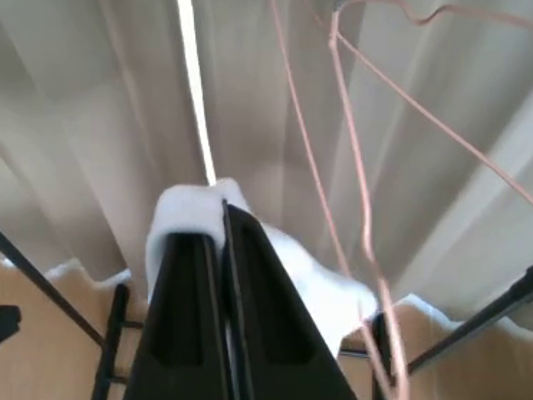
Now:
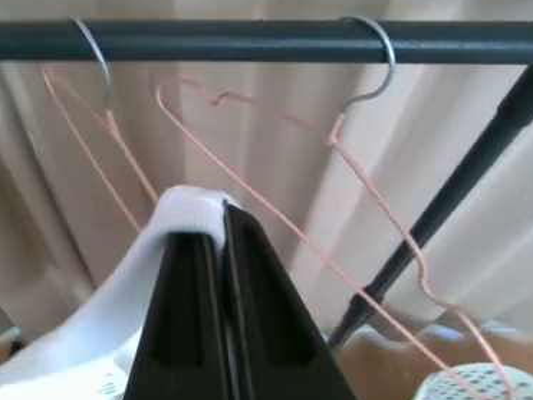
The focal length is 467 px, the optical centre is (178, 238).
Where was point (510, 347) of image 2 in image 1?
out of view
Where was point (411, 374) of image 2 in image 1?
out of view
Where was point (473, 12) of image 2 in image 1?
out of view
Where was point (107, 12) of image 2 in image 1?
out of view
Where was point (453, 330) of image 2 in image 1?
out of view
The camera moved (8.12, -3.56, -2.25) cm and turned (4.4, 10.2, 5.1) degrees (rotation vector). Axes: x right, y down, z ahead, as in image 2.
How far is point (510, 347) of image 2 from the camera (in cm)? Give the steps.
In image 1: out of view, so can't triangulate
Depth ≈ 134.3 cm
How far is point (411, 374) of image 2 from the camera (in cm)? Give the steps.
In image 1: out of view, so can't triangulate
Depth ≈ 132.2 cm
